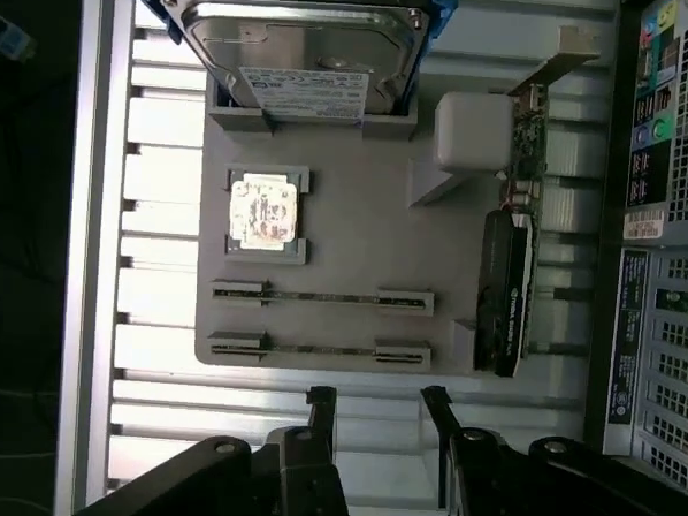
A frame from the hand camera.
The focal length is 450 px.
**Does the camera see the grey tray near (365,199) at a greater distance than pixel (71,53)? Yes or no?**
No.

